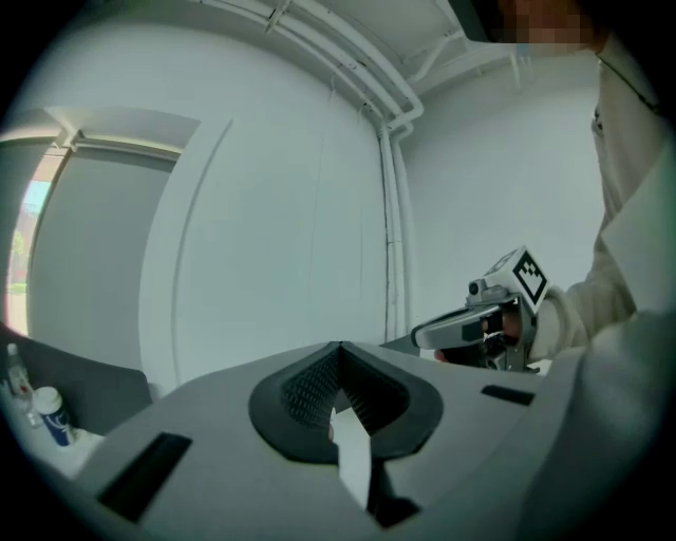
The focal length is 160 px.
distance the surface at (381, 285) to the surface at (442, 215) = 71.4 cm
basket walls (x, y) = no basket walls in this image
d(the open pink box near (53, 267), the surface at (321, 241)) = not visible
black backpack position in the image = not visible
